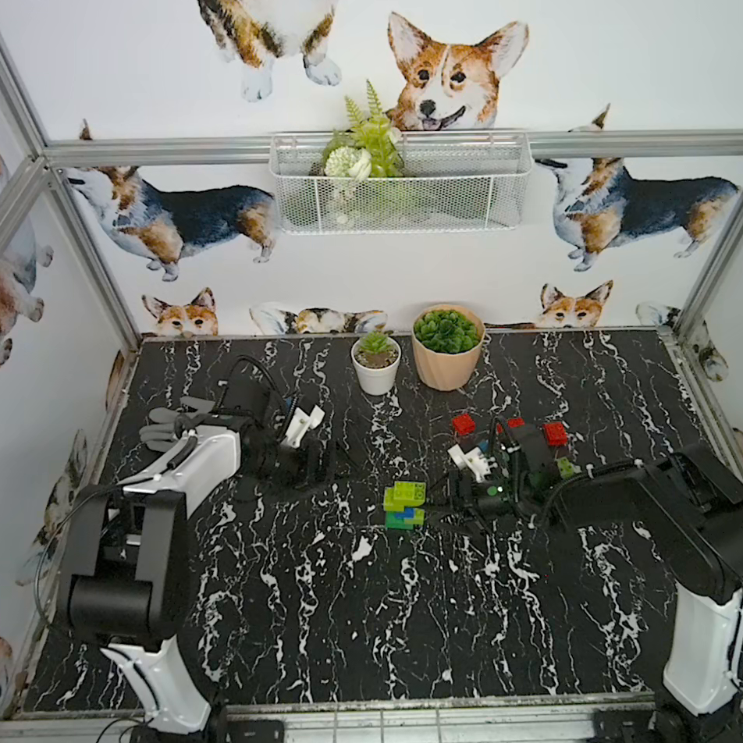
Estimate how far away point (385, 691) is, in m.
0.803
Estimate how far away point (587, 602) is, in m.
0.878
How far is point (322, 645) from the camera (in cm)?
84.6
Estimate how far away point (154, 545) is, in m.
0.491
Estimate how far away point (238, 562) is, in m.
0.926
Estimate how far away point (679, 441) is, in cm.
107.0
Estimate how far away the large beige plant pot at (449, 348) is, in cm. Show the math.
Opposite edges: (449, 303), (449, 393)
Real span ≈ 17.2 cm
Span in the image = 393 − 303 = 90 px
Focal length ≈ 580 px
Depth = focal length × real span ÷ span in the image = 580 × 17.2 ÷ 90 = 110.8 cm
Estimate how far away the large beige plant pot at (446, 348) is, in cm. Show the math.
Opposite edges: (410, 348), (482, 348)
Real span ≈ 13.1 cm
Span in the image = 482 − 410 = 72 px
Depth = focal length × real span ÷ span in the image = 580 × 13.1 ÷ 72 = 105.5 cm
